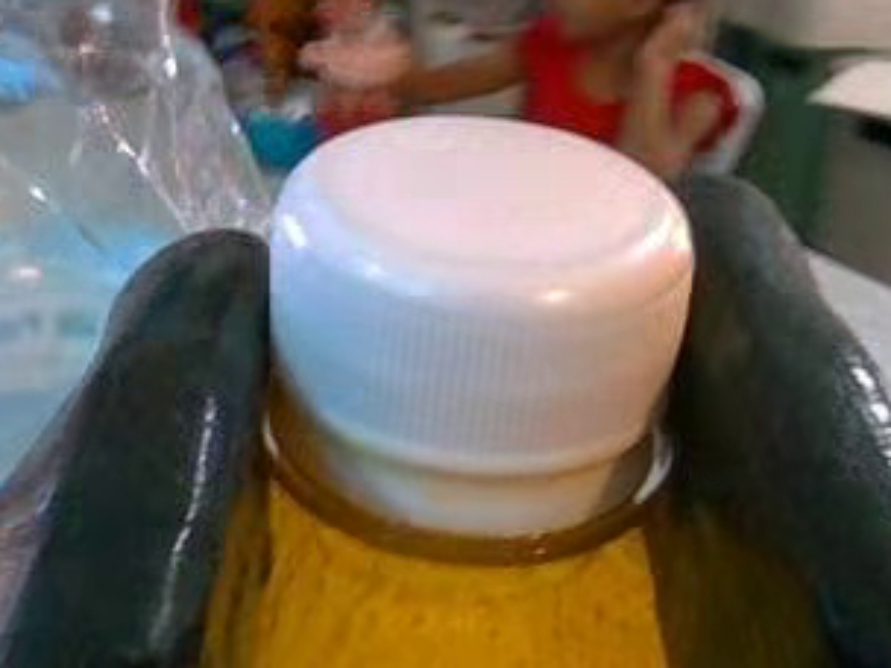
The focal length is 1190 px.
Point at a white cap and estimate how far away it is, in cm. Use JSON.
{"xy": [482, 309], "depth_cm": 7.1}
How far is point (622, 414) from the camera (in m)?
0.07
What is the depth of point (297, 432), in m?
0.08
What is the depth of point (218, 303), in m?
0.08
